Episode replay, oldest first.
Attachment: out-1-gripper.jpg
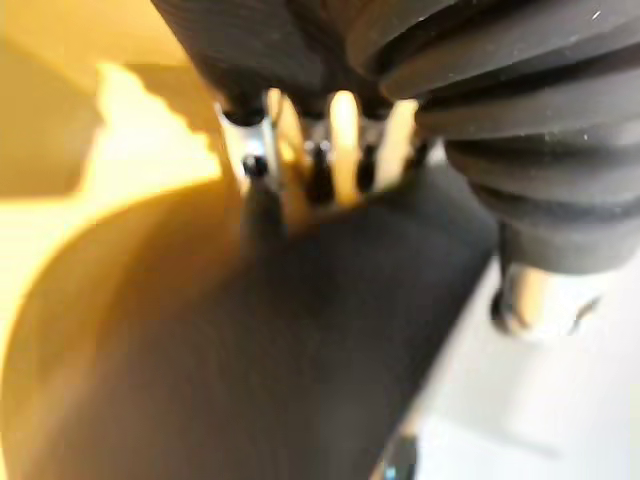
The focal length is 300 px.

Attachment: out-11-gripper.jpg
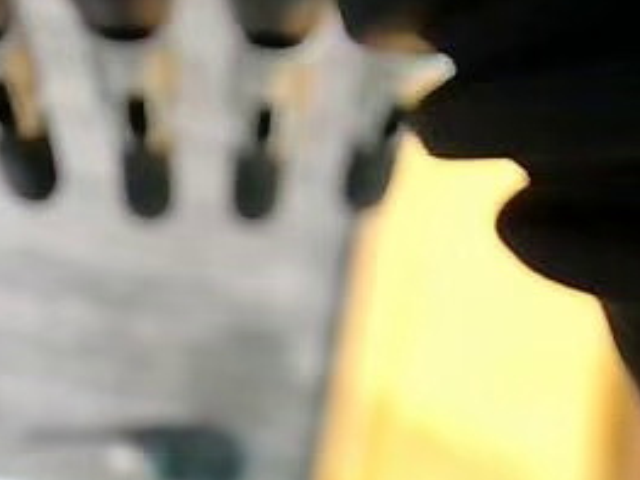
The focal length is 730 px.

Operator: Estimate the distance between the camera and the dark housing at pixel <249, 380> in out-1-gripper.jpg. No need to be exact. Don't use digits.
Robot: seven centimetres
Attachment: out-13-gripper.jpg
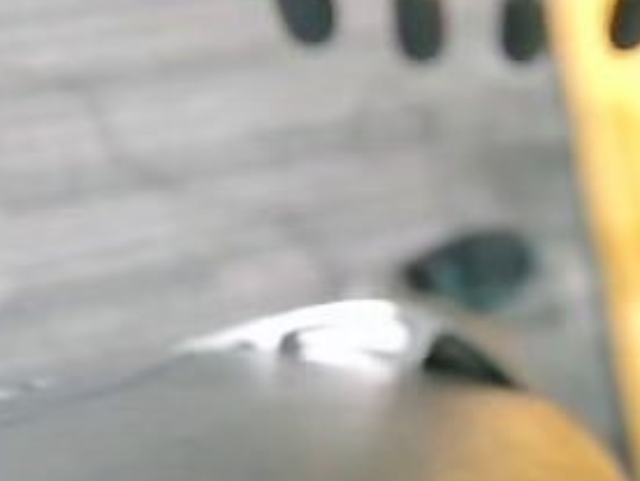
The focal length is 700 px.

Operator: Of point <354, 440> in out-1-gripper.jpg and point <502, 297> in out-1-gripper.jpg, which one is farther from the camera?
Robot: point <502, 297> in out-1-gripper.jpg
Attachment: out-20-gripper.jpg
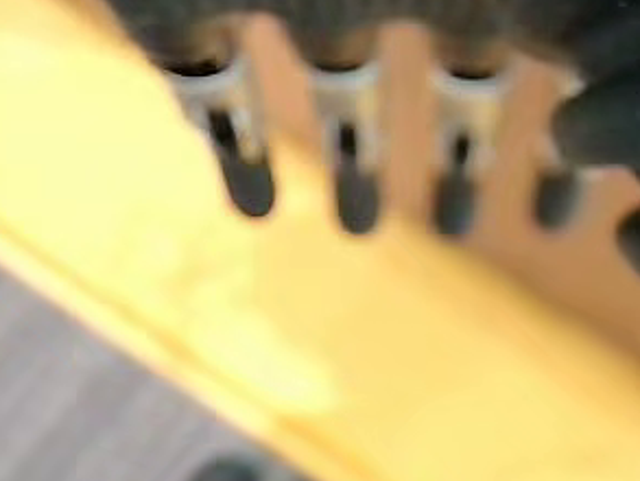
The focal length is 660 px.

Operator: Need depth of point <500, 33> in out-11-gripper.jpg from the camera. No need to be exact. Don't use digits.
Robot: seven centimetres
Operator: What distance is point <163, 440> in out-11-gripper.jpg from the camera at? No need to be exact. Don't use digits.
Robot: fifty-four centimetres
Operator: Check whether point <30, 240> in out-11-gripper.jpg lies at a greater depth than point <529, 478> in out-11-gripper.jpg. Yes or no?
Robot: yes
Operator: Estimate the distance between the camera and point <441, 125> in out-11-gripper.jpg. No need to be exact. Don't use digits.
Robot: eight centimetres
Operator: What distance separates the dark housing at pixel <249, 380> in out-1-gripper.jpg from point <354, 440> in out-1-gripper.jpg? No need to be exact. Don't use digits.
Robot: three centimetres
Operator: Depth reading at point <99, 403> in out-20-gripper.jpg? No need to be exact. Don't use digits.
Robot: fifty-two centimetres
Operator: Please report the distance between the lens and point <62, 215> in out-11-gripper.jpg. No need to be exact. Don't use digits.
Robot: fifty-five centimetres
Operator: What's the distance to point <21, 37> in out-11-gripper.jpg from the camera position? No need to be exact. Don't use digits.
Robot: twelve centimetres
